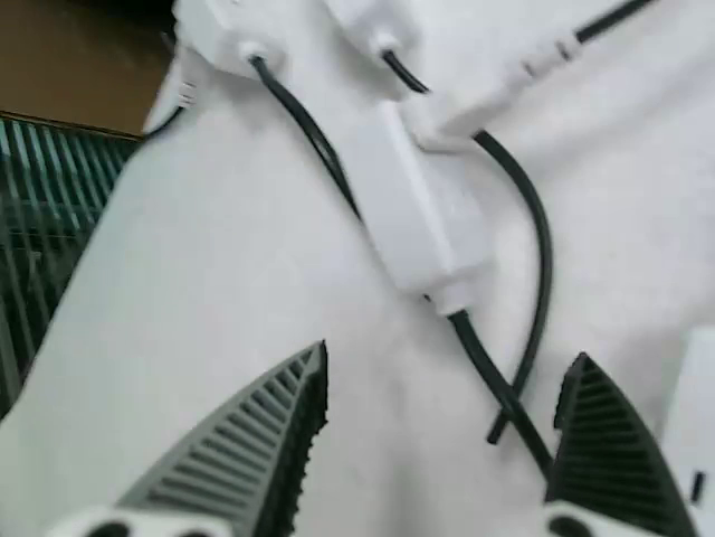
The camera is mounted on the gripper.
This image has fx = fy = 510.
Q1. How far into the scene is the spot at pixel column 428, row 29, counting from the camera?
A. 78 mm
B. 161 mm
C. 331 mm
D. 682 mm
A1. B

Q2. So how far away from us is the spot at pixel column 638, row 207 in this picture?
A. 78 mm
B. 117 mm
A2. B

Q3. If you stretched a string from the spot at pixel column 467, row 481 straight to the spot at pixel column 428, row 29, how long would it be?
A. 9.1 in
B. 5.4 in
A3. B

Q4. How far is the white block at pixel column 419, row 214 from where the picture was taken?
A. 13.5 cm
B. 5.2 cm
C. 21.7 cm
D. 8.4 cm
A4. A

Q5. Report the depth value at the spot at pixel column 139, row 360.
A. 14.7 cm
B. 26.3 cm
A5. B

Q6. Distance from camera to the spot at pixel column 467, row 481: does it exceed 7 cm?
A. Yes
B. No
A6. A

